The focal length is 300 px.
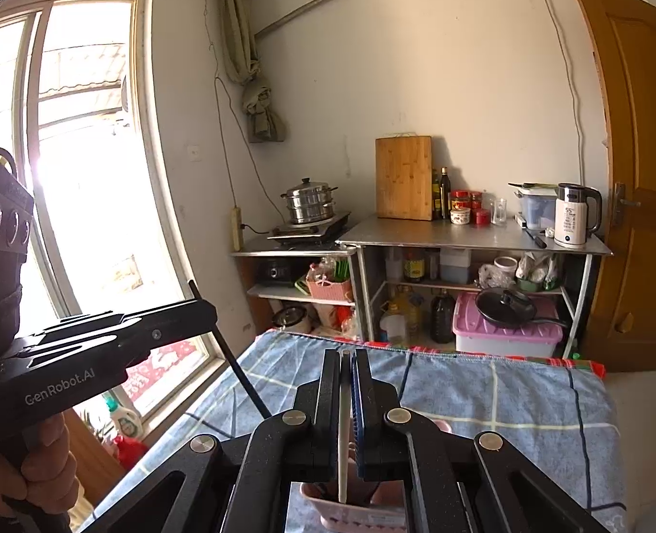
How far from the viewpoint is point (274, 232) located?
1.488m

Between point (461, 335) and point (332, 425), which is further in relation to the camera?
point (461, 335)

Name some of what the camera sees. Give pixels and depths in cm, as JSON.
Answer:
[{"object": "caddy", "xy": [368, 519], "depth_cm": 22.3}]

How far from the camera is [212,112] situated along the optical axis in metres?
1.361

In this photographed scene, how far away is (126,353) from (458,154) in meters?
1.562

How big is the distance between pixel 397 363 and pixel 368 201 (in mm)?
1243

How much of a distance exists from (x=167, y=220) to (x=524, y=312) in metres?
1.737

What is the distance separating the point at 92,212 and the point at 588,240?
3338 mm

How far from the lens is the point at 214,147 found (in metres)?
1.417

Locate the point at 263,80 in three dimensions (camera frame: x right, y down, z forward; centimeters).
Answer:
(-41.6, -116.6, 155.1)

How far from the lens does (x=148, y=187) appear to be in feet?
4.044

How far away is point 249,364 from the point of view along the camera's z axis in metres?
0.621

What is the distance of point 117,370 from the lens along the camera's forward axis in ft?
0.297

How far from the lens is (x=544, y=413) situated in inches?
13.26

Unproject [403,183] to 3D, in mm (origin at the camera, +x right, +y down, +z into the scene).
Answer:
(388, -438, 1462)

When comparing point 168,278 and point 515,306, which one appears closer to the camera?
point 515,306

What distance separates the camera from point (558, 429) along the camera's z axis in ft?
0.976
